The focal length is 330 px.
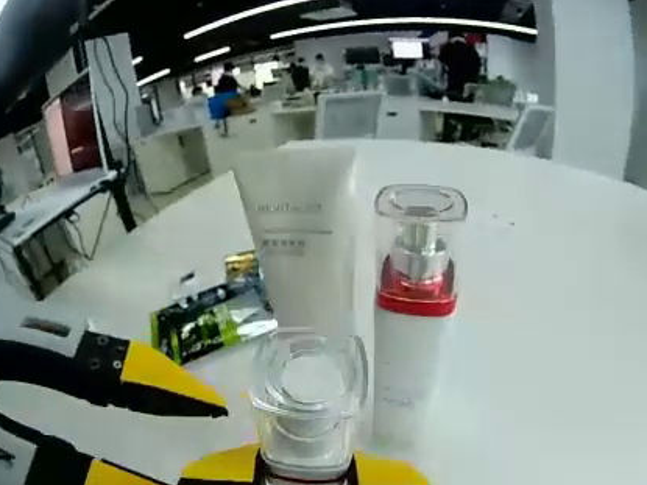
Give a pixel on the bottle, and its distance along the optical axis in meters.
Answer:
(307, 398), 0.069 meters

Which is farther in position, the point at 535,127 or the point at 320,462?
the point at 535,127

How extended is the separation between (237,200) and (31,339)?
1.939ft

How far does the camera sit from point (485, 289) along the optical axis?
1.094ft

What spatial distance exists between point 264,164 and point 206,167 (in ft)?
13.371

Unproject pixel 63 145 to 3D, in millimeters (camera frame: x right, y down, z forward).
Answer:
(-638, -280, 614)

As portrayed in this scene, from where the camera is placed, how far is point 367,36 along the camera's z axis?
14.630 feet

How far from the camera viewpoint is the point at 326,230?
0.485 ft

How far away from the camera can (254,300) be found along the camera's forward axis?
0.350 m

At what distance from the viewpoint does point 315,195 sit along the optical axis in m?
0.144

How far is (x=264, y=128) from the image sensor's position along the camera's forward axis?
8.648 ft

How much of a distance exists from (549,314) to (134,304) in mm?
496

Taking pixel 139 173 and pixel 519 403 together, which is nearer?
pixel 519 403

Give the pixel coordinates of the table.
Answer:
(602,379)

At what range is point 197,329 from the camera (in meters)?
0.317

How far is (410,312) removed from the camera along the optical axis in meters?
0.138

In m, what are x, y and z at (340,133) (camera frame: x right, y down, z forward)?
(0.104, -0.650, 1.882)

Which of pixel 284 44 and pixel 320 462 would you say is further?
pixel 284 44

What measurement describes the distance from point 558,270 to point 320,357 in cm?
41.1
